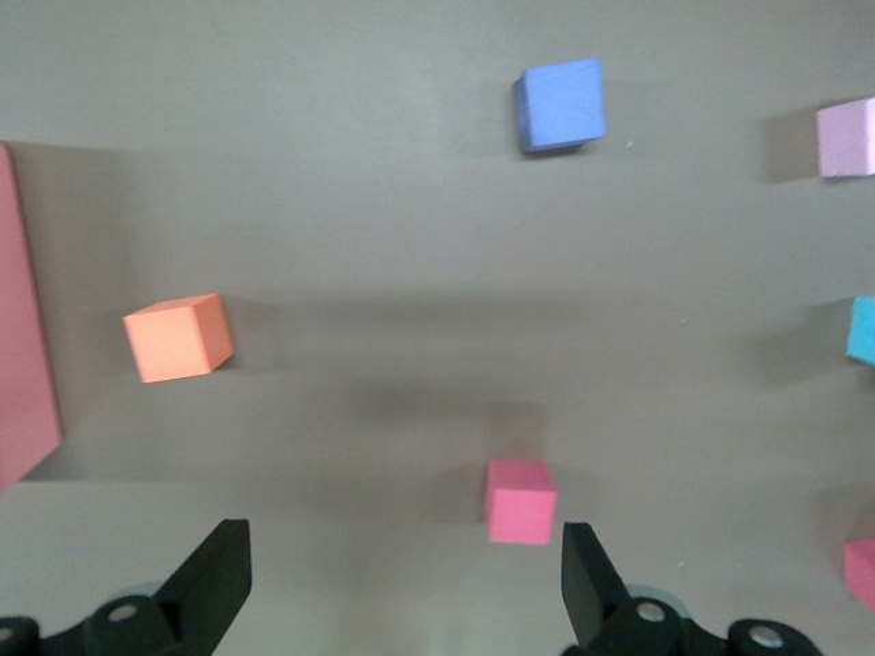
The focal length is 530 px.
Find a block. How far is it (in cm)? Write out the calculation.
Pixel: (181, 338)
Edge pixels: (133, 350), (227, 327)
Size in the image = sqrt((227 - 133)**2 + (350 - 327)**2) = 97 px
Real size ~ 8.3 cm
Depth = focal length * real size / size in the image = 530 * 8.3 / 97 = 45.4 cm
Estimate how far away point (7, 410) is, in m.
0.469
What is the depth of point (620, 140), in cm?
47.6
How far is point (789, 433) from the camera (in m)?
0.556
